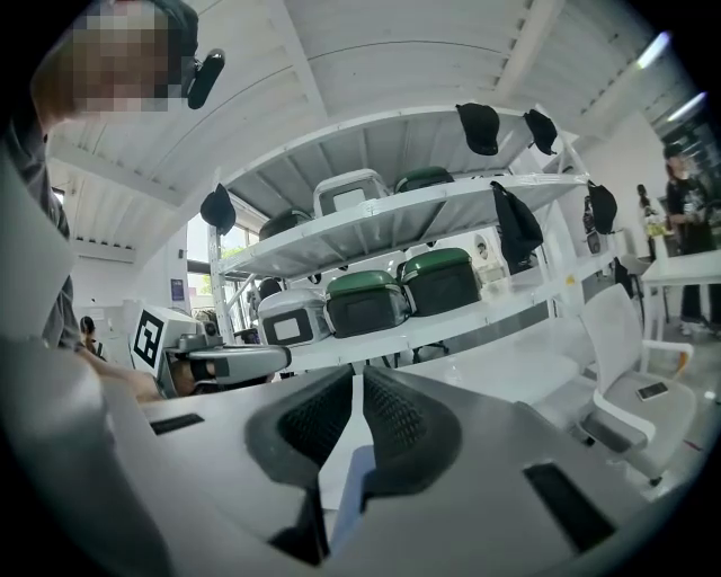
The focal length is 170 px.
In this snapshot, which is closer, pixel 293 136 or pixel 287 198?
pixel 293 136

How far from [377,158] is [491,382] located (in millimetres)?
1256

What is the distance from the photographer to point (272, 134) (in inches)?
22.62

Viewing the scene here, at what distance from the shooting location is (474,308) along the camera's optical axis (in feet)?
1.657

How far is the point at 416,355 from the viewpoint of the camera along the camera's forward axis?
1.838 m

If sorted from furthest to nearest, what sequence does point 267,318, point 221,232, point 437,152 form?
point 437,152
point 267,318
point 221,232

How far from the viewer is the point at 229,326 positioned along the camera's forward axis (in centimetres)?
57.2

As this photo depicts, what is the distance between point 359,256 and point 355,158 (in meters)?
0.589

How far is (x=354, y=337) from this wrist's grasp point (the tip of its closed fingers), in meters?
0.520

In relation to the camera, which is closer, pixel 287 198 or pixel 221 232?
pixel 221 232

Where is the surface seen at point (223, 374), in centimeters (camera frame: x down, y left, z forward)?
(8.9, 13.5, 12.8)

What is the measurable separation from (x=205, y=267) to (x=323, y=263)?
4583mm

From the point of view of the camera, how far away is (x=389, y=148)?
2.429 ft

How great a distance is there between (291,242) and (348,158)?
0.586 meters

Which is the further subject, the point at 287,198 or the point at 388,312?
the point at 287,198

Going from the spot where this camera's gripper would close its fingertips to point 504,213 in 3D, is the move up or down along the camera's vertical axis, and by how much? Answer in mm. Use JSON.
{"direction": "up", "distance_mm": 276}

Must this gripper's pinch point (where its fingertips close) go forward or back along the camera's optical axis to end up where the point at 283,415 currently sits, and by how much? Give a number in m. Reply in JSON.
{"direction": "back", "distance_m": 0.060}

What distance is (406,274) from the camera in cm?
66.8

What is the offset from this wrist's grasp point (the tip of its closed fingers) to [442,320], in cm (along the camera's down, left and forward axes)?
(6.2, -26.0, 38.7)

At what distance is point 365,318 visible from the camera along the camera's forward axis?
2.040 feet

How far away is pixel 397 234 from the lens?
2.949 ft

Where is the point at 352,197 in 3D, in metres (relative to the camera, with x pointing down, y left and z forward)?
(-0.334, 0.035, 0.618)

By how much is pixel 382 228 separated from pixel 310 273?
62.3 centimetres

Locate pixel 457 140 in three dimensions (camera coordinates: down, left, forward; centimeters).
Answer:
(-80.8, -54.6, 70.7)

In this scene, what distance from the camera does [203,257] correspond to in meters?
3.479

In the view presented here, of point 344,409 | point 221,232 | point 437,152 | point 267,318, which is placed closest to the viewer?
point 344,409

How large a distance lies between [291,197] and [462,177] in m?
1.224
